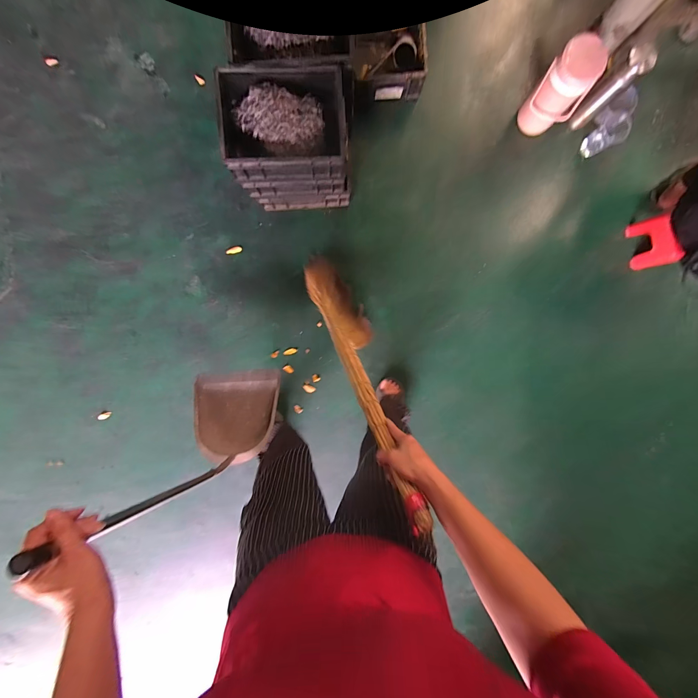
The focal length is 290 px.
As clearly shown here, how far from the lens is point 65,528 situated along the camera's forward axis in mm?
326

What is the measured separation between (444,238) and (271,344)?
79.6 centimetres

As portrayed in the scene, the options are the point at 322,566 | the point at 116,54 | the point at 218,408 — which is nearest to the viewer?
the point at 322,566

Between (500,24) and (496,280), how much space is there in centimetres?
93.6

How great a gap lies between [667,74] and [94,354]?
255.1 cm

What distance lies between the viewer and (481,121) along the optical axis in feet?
3.702

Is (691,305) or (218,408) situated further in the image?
(691,305)

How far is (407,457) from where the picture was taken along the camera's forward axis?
1.476 ft

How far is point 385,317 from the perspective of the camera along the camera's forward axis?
116.5cm

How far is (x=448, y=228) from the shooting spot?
3.702 ft

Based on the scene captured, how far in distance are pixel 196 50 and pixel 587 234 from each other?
1716 millimetres

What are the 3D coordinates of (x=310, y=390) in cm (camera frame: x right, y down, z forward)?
(-15.6, 17.0, 119.0)

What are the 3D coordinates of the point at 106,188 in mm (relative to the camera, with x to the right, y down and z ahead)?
(-950, -631, 1151)

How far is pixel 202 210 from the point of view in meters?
1.149

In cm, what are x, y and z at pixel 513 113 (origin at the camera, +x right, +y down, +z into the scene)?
(63.3, -90.4, 112.9)

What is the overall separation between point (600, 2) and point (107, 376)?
224.6 centimetres

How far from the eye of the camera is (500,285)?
3.845 feet

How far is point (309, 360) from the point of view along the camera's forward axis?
118.7 cm

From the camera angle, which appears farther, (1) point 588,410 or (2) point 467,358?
(1) point 588,410

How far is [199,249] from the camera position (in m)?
1.163

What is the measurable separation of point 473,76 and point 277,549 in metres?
1.581

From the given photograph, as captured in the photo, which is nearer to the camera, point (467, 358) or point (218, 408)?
point (218, 408)

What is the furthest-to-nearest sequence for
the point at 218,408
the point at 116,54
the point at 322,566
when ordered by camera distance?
the point at 116,54 → the point at 218,408 → the point at 322,566
